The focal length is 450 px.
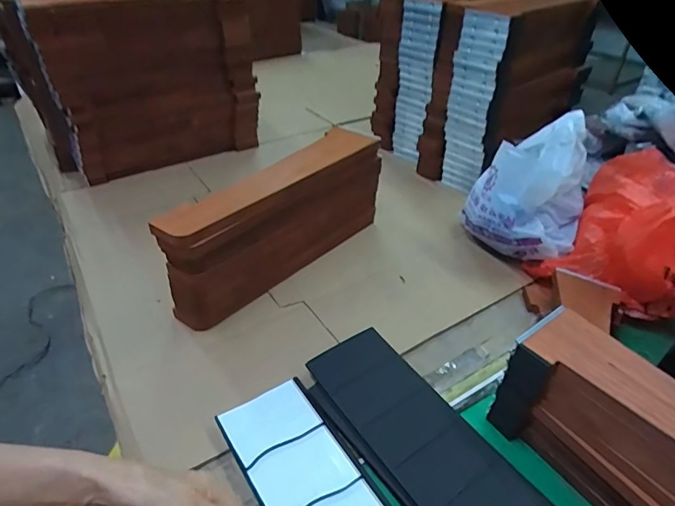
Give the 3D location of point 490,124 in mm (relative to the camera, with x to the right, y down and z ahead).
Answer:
(262, -219, 765)

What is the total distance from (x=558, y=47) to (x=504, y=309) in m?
0.52

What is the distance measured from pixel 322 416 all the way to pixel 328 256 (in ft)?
0.92

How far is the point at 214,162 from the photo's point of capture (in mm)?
989

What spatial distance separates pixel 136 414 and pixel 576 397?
0.44m

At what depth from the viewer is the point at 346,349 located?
0.52 m

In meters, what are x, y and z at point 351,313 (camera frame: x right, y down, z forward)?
(0.019, 0.080, 0.594)

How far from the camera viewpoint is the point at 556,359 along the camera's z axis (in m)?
0.40

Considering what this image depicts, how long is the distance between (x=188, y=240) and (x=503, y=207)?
0.41m

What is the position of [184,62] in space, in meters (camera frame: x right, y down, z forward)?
(-0.301, -0.376, 0.883)

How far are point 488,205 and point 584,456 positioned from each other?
345 mm

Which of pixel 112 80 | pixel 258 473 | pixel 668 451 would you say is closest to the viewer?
pixel 668 451

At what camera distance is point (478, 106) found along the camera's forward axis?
2.509 ft

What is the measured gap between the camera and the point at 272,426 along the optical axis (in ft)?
1.49

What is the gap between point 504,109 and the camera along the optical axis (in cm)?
77.1

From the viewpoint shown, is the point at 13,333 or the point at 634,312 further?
the point at 13,333

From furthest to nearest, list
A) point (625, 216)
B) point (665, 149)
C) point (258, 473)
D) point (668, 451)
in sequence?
point (665, 149), point (625, 216), point (258, 473), point (668, 451)

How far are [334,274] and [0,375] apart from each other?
4.186 ft

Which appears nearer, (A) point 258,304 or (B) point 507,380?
(B) point 507,380

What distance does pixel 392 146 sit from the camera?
1000 millimetres

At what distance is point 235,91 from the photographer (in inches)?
36.19

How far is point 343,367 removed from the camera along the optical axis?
50.0cm

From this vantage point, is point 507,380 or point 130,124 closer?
point 507,380
